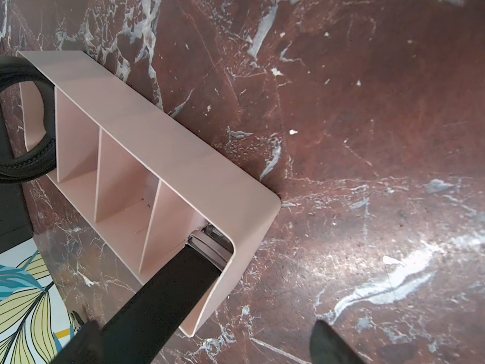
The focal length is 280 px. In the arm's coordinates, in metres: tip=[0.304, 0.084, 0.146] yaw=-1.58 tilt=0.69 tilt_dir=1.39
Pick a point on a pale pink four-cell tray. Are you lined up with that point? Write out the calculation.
Pale pink four-cell tray: pixel (177, 148)
Spot straight below the gripper: (328, 197)
Gap right in the image ≈ -0.112 m
Gap up in the image ≈ 0.022 m
Image right, in the arm's axes = (cos(yaw), sin(yaw)) = (cos(-1.58), sin(-1.58)) = (-0.009, -1.000)
Image up, in the arm's axes = (-sin(yaw), cos(yaw)) = (1.000, -0.009)
Move = gap right × image right + gap up × image up = -0.112 × (-0.009, -1.000) + 0.022 × (1.000, -0.009) = (0.023, 0.112) m
Target = tip + move = (0.304, 0.084) + (0.023, 0.112) = (0.327, 0.196) m
Distance to move = √(0.023² + 0.112²) = 0.114 m
Lined up (within 0.02 m)? 0.114 ≥ 0.02, so no
